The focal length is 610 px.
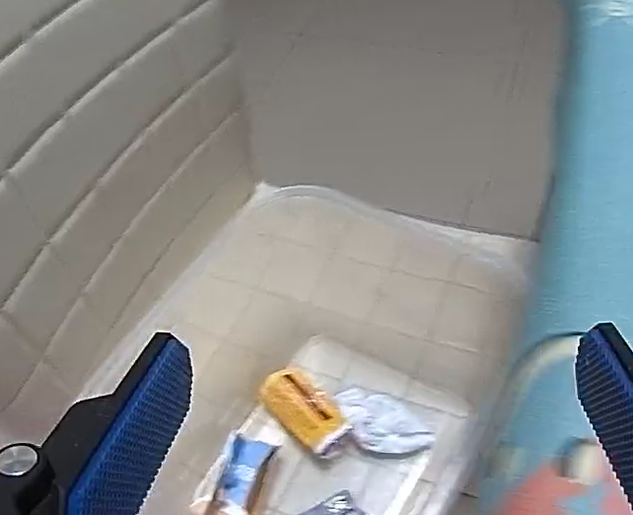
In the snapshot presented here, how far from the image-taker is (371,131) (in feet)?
4.57

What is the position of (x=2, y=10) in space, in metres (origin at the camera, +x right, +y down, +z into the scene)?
(-0.201, -0.145, 0.319)

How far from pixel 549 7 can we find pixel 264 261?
5.255 feet

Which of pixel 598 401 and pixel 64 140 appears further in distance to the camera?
pixel 64 140

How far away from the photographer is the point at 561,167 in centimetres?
26.8

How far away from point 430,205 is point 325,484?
86.3 cm

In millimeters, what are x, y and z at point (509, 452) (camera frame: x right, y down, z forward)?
(64, 68, 193)

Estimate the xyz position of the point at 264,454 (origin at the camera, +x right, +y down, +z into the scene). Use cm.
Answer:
(-4.4, 16.0, 47.3)

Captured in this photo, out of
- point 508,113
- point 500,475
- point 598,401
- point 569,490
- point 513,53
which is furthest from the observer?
point 513,53

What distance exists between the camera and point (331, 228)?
45.9 cm

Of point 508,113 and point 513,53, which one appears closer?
point 508,113

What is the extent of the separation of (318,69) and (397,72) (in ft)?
0.69

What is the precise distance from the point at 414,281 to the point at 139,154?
243 millimetres

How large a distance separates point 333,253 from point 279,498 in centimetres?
20.6

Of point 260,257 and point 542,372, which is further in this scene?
point 260,257

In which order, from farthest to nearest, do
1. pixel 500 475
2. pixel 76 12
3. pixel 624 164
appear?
1. pixel 76 12
2. pixel 624 164
3. pixel 500 475

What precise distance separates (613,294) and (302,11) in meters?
1.73

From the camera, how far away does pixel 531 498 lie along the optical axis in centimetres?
17.1

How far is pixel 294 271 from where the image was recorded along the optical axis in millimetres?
515

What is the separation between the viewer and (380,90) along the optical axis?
58.30 inches

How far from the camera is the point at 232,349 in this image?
1.806 feet

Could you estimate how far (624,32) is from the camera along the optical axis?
306 mm

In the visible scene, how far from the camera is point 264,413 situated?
0.51 metres
